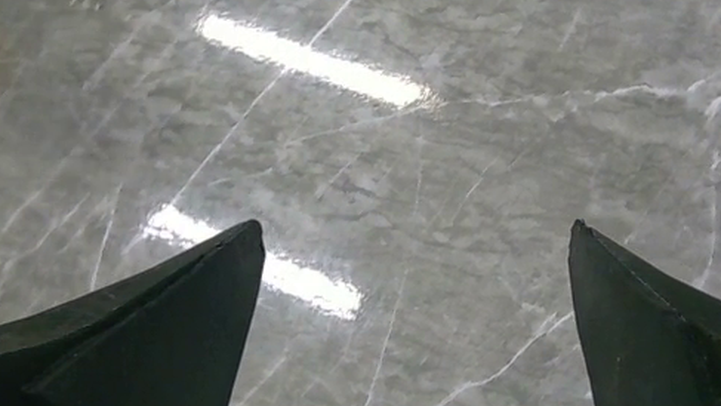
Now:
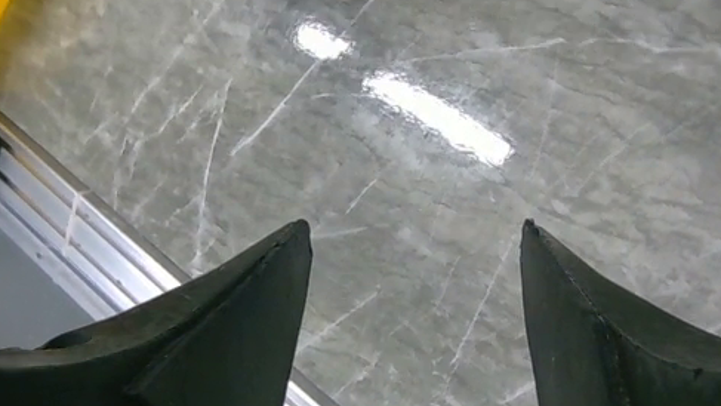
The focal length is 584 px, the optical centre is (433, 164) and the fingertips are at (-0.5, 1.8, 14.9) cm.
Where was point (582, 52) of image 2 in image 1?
[439, 113]
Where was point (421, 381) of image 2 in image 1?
out of view
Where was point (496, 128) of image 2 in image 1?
[379, 182]
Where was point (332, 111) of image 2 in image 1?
[229, 194]
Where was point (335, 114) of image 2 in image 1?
[233, 196]
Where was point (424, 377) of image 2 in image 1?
out of view
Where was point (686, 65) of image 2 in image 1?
[514, 112]
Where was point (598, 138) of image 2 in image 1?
[461, 176]
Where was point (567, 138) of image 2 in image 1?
[438, 180]
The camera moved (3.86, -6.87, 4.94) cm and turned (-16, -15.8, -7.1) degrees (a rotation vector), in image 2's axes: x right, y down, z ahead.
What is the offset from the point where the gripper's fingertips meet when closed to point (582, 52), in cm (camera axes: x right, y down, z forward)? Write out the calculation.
Match in image 1: (439, 113)
Lens distortion: small
Corrected for the turn = (439, 113) rotated by (16, 15.8, 7.1) degrees = (630, -55)
Shift in y = -55 - 52 = -107 px
Pixels from centre = -55 - 164 = -219 px
Depth = (focal length · move down - pixels from centre · move ahead) / shift = (584 · (-6.87) - (-219) · 4.94) / (-107) = (-4012.08 - (-1081.86)) / (-107) = -2930.22 / (-107) = 27.4 cm
Right of the camera = (x - centre x) · depth / focal length = (582 - 433) · 27.4 / 584 = 7.0 cm
Down from the camera = (y - centre y) · depth / focal length = (52 - 164) · 27.4 / 584 = -5.3 cm
From the fingertips = (right, down, depth) - fingertips = (7.0, -5.3, 27.4) - (-0.5, 1.8, 14.9) = (7.5, -7.1, 12.5) cm
Would closing now pinch that exact spot? no
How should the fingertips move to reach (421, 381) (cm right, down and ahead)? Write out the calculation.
Match in image 1: out of view, so can't triangulate
Depth ≈ 34.4 cm
Right of the camera = (x - centre x) · depth / focal length = (421 - 433) · 34.4 / 584 = -0.7 cm
Down from the camera = (y - centre y) · depth / focal length = (381 - 164) · 34.4 / 584 = 12.8 cm
From the fingertips = (right, down, depth) - fingertips = (-0.7, 12.8, 34.4) - (-0.5, 1.8, 14.9) = (-0.2, 11.0, 19.5) cm
Would closing now pinch that exact spot? no
